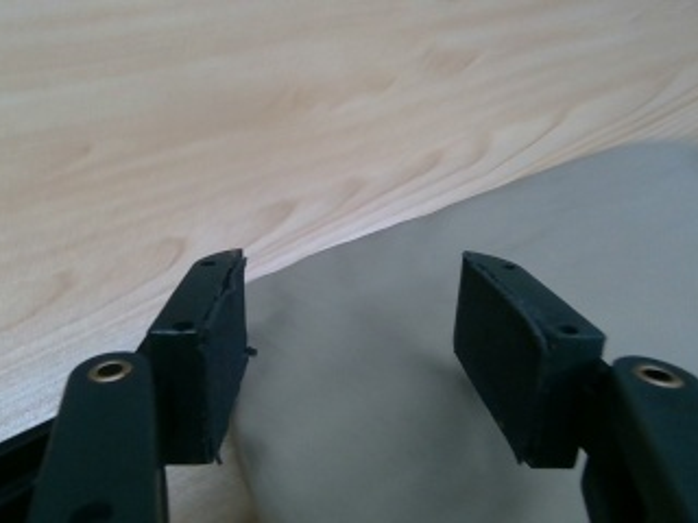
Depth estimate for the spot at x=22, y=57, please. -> Maybe 219 millimeters.
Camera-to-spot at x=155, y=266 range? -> 173 millimeters from the camera.
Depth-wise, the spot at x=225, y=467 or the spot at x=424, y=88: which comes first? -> The spot at x=225, y=467.
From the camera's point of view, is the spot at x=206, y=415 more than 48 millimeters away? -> Yes
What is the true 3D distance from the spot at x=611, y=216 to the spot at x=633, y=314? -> My estimate is 58 millimeters.
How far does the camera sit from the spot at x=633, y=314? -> Somewhere near 213 millimeters.
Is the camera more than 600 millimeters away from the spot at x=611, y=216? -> No
